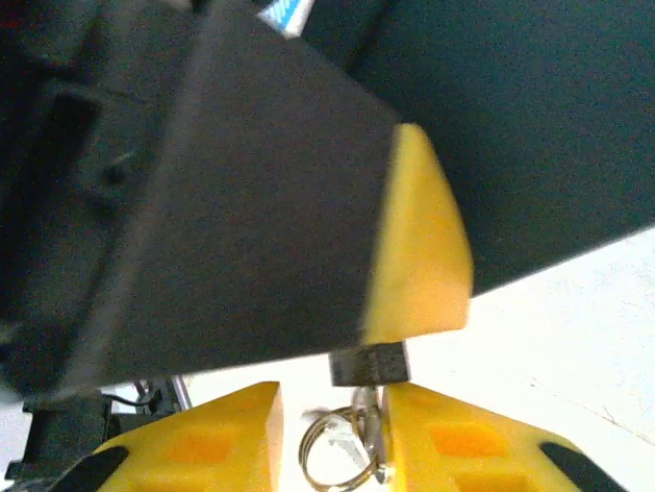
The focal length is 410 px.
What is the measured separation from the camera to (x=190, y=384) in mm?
453

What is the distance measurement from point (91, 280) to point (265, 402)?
4.2 centimetres

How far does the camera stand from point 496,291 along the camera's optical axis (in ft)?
0.796

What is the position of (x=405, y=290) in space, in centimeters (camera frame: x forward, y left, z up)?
(6.0, -1.1, -0.7)

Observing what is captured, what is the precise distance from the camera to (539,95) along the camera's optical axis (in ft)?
0.247

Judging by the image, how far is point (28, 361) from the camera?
48 millimetres

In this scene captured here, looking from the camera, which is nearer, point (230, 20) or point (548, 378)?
point (230, 20)

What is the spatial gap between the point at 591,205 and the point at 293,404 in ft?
0.976

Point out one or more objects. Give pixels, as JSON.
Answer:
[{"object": "key", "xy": [372, 439]}, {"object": "small dark padlock", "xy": [368, 363]}]

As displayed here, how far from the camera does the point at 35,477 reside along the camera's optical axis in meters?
0.309

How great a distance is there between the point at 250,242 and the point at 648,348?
0.675 feet

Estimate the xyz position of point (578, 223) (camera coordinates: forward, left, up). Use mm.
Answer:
(76, -47, 4)

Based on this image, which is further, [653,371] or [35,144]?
[653,371]

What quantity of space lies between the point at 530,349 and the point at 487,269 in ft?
0.496

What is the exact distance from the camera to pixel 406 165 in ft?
0.200

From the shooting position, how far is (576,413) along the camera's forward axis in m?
0.192

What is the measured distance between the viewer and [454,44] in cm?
8.4
